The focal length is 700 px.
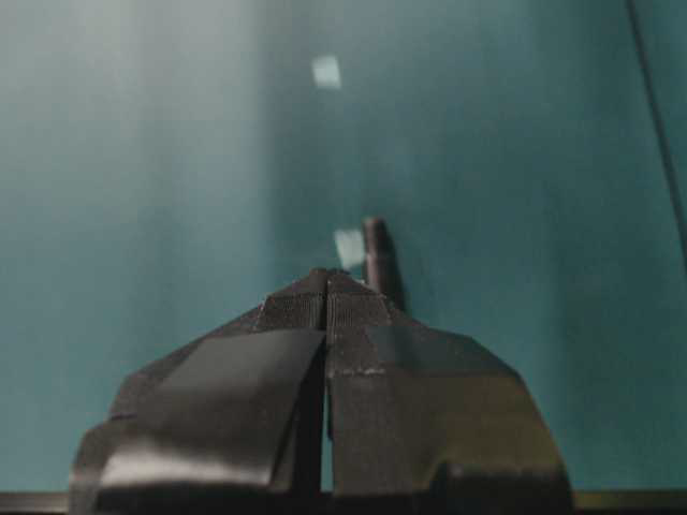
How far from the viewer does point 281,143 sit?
0.323 m

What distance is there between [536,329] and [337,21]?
0.171 metres

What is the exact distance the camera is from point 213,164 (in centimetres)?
32.2

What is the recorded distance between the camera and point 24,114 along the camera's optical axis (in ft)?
1.049

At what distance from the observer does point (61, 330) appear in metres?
0.304

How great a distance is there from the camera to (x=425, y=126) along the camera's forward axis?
1.067ft

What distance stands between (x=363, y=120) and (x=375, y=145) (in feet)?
0.043

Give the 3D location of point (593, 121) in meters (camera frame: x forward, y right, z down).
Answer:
(0.326, 0.119, -0.068)

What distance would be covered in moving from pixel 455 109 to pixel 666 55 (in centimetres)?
10.4

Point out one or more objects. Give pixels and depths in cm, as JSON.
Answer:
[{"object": "shaft", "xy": [376, 259], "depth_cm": 30.9}]

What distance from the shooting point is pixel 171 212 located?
31.7 centimetres

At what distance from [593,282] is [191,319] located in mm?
179

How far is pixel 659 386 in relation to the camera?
30.2cm

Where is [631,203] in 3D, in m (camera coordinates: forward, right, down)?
(0.318, 0.133, -0.029)

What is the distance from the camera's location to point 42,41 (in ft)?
1.072
